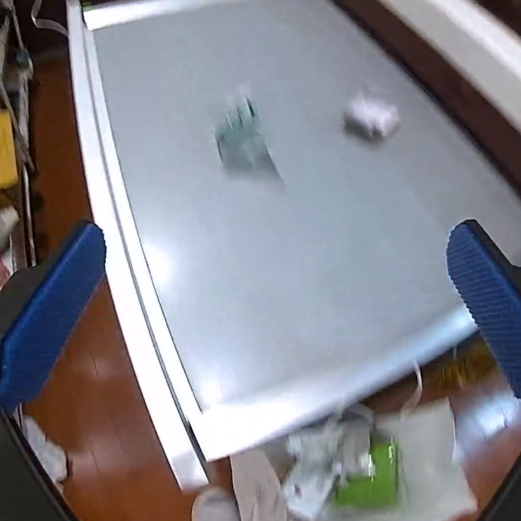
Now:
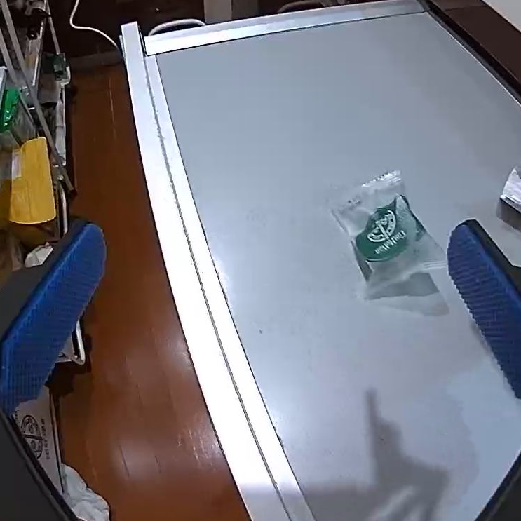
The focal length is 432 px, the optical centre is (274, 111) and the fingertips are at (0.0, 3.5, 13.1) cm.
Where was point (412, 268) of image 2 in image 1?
[256, 150]
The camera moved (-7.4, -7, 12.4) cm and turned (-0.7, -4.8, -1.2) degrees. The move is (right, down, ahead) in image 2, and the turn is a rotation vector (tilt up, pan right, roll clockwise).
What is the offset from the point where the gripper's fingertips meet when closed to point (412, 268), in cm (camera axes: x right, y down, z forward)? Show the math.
Same point in image 1: (256, 150)
Lens distortion: too large to triangulate
Estimated depth ~ 24.7 cm
Right of the camera ~ 8.6 cm
Down from the camera ~ 9.8 cm
From the fingertips = (right, down, depth) - fingertips = (8.6, 9.8, 24.7) - (0.0, 3.5, 13.1) = (8.6, 6.3, 11.6) cm
Between the fingers? no
